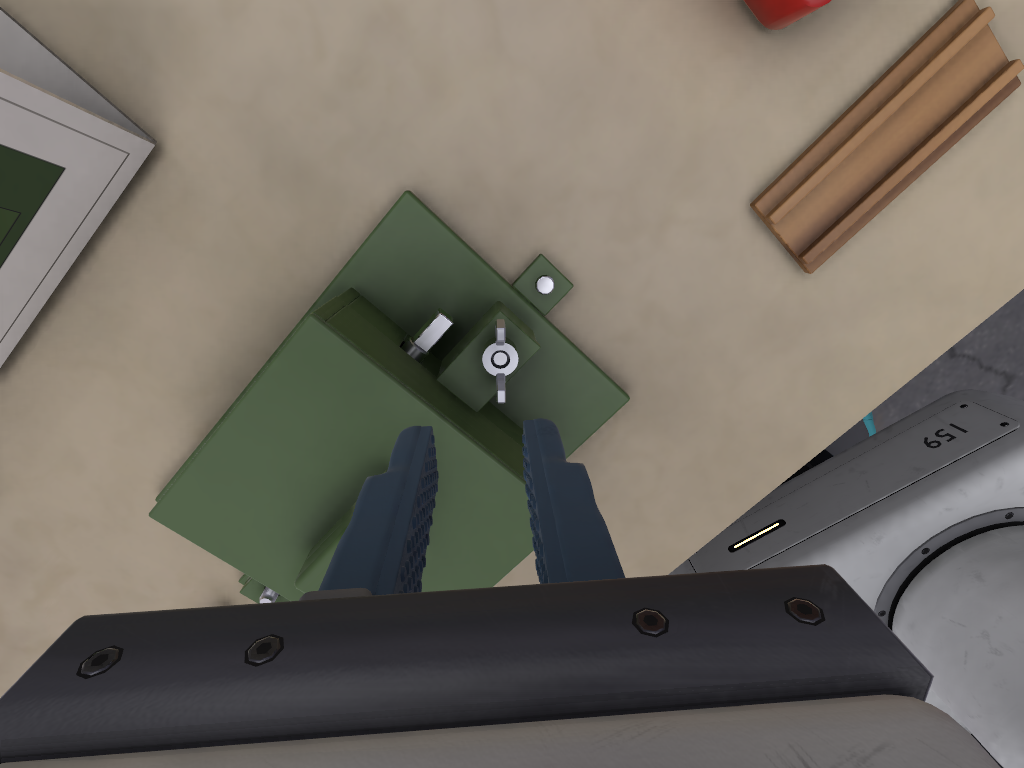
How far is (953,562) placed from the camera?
346 mm

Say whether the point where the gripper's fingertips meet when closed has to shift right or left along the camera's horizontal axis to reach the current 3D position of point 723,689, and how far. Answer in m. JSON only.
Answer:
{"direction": "right", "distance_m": 0.034}

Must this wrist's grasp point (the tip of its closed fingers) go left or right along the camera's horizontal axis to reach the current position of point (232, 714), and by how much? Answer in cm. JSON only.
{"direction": "left", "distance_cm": 2.1}

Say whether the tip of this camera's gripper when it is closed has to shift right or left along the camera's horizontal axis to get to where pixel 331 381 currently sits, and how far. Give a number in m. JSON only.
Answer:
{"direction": "left", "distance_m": 0.062}

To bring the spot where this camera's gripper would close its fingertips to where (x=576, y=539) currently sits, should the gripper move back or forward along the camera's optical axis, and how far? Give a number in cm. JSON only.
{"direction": "back", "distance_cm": 6.1}

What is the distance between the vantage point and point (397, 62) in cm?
22.5

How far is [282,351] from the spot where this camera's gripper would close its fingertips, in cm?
9.3

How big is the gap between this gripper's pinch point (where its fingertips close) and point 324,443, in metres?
0.08

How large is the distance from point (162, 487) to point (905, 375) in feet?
1.44

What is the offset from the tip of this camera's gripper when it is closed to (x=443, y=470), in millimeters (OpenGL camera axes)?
(-19, -16, -55)

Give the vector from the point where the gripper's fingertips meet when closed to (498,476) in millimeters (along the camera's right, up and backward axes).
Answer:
(4, -19, -58)

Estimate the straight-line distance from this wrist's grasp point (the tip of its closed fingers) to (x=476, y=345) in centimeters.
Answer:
7.9

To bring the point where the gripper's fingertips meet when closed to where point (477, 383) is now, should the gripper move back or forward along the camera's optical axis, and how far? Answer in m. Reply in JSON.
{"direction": "forward", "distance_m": 0.076}

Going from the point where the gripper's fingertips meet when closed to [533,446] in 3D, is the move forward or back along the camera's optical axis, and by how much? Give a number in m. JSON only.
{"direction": "back", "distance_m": 0.021}

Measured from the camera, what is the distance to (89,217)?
0.762ft

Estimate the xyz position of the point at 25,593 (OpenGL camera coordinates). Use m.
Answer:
(-0.307, -0.132, -0.317)

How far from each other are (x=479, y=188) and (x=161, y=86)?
0.15 metres

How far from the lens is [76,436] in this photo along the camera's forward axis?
0.28 m

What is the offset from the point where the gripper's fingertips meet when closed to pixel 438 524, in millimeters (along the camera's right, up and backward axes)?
(-23, -42, -65)

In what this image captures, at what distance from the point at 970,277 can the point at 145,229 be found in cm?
42.8
